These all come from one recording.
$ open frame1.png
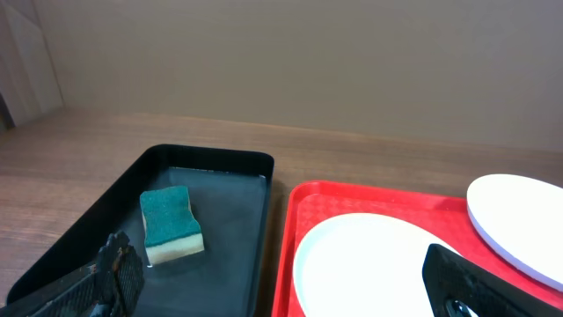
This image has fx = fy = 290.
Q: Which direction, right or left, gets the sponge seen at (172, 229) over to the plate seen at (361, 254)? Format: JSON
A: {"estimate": "right"}
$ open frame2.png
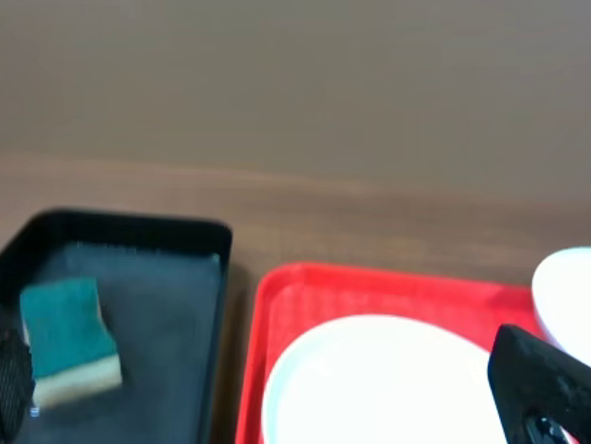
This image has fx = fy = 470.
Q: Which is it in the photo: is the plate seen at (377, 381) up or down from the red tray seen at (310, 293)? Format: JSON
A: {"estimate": "down"}
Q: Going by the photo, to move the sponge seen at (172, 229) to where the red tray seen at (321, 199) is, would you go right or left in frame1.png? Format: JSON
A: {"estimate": "right"}
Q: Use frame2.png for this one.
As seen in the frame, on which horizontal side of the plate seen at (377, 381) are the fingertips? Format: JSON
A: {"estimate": "left"}
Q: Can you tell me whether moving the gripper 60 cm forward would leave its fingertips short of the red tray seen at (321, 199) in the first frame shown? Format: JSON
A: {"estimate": false}
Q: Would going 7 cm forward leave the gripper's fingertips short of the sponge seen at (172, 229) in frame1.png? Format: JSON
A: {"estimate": true}
